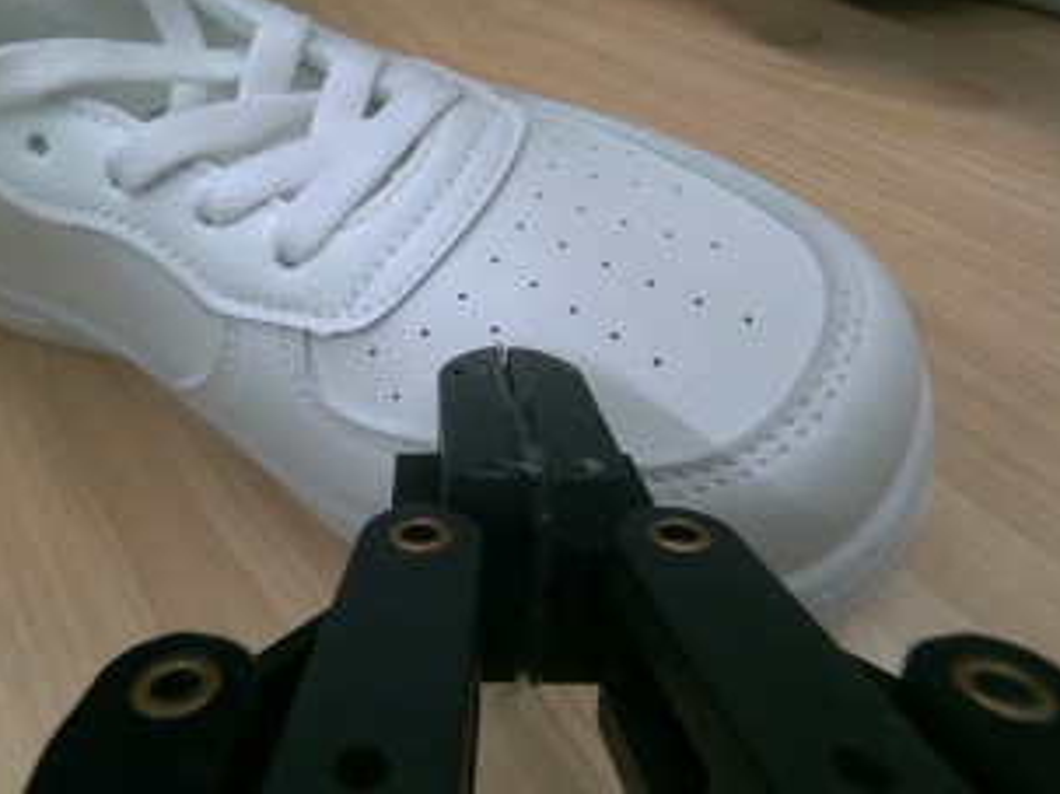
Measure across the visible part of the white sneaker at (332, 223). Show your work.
True size ≈ 8.8 cm
Opposite edges: (246, 449), (396, 57)
Size in the image = √((396 − 246)² + (449 − 57)²) = 420 px
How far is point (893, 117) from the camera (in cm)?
19.3
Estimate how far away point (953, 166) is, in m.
0.180
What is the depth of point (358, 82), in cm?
15.2
